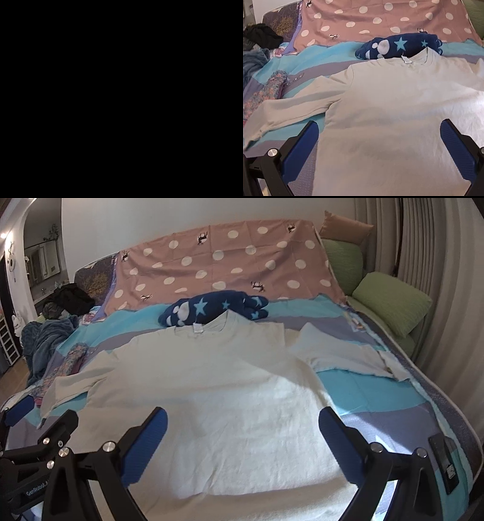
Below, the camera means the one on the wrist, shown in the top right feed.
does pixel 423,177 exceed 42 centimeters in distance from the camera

No.

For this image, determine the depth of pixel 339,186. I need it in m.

0.185 meters.

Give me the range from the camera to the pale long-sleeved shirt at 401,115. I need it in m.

0.277 meters.

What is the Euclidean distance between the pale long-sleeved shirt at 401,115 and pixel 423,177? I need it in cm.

13.2 centimeters.

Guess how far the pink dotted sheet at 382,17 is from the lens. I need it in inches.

37.0 inches.

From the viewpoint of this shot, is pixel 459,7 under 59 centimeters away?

No.

